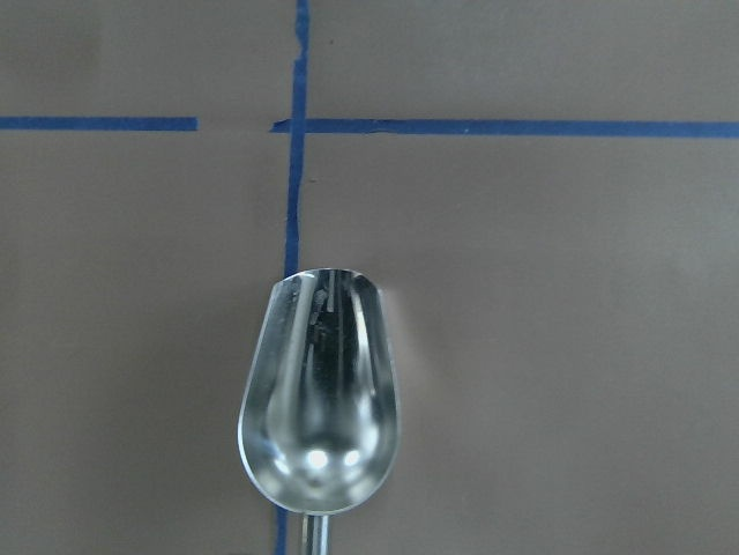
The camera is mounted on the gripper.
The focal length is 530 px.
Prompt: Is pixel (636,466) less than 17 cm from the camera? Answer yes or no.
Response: No.

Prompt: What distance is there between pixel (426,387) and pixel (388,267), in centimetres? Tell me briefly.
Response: Pixel (426,387) and pixel (388,267) are 8.4 cm apart.

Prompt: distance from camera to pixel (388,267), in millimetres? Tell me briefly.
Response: Seen from the camera, pixel (388,267) lies at a depth of 358 mm.

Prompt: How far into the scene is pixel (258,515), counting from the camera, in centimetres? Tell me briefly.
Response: From the lens, pixel (258,515) is about 36.6 cm away.

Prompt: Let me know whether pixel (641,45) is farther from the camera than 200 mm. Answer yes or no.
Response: Yes.

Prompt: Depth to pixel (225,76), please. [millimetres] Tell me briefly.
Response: From where the picture was taken, pixel (225,76) is about 374 mm away.

